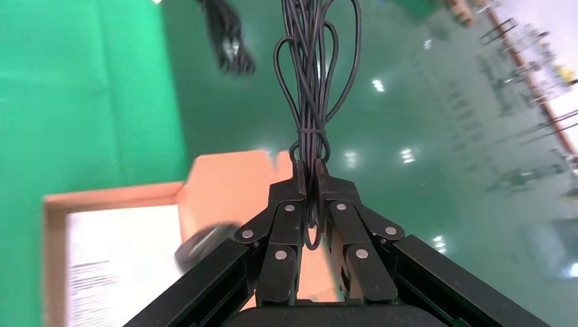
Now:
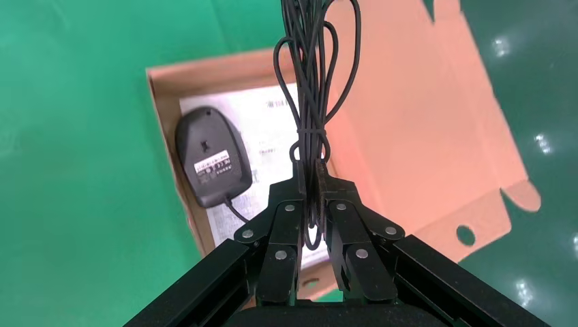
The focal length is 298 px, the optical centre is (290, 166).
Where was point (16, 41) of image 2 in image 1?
out of view
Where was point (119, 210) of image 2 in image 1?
out of view
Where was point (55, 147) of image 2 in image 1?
out of view
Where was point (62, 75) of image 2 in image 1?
out of view
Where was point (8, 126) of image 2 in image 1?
out of view
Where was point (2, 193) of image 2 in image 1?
out of view
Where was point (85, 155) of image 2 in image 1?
out of view
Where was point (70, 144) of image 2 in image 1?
out of view
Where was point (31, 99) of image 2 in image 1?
out of view
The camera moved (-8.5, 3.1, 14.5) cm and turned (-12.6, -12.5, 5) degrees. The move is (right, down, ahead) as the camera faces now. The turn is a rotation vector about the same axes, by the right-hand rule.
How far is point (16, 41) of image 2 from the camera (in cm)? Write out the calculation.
Same point in image 1: out of view, so can't triangulate
Depth by eye ≈ 28.9 cm
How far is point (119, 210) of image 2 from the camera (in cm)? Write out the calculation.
Same point in image 1: out of view, so can't triangulate
Depth by eye ≈ 28.6 cm
